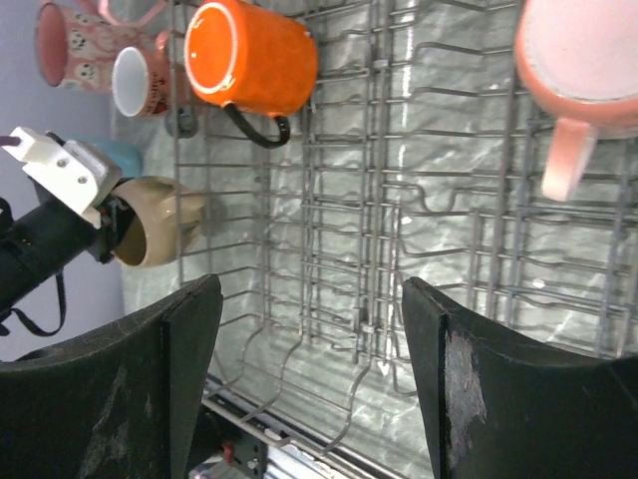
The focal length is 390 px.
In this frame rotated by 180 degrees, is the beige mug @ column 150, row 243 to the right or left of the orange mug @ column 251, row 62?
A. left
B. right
B.
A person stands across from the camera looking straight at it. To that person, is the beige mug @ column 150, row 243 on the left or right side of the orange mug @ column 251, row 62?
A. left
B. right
B.
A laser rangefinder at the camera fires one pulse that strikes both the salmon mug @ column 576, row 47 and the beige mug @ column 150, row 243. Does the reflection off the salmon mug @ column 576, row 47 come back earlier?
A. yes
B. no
A.
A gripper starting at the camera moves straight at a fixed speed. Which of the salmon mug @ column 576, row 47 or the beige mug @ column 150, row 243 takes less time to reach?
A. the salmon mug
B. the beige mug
A.
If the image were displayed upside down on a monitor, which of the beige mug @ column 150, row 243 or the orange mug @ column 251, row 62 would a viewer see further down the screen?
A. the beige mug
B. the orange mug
B.
